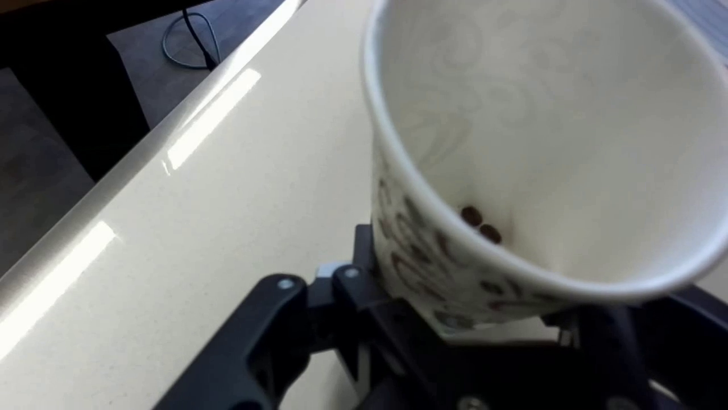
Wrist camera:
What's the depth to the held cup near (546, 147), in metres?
Roughly 0.136 metres.
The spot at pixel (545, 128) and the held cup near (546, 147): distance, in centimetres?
I'd say 0.6 centimetres.
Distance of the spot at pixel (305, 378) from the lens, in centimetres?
Roughly 16.0 centimetres from the viewpoint.
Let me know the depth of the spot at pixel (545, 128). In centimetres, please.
13.3 centimetres from the camera.
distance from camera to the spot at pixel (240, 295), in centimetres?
Roughly 16.9 centimetres from the viewpoint.
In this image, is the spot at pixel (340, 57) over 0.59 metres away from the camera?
no
